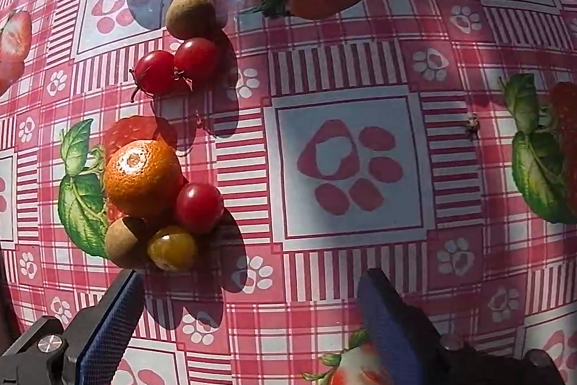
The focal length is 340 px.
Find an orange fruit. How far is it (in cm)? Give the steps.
Pixel: (143, 175)
Endpoints: (134, 141), (152, 216)
Size in pixels = sqrt((152 - 134)^2 + (216 - 141)^2) = 77 px
Physical size: about 3.5 cm
Depth = focal length * physical size / size in pixels = 340 * 3.5 / 77 = 15.5 cm
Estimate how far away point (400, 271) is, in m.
0.14
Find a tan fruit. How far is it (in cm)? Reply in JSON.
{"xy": [189, 16], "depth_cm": 15.3}
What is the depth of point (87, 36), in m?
0.19
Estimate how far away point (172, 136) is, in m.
0.17
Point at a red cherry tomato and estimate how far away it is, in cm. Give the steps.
Pixel: (198, 203)
Endpoints: (185, 227), (213, 185)
Size in pixels = sqrt((213 - 185)^2 + (227 - 185)^2) = 50 px
Physical size: about 2.2 cm
Depth = focal length * physical size / size in pixels = 340 * 2.2 / 50 = 15.0 cm
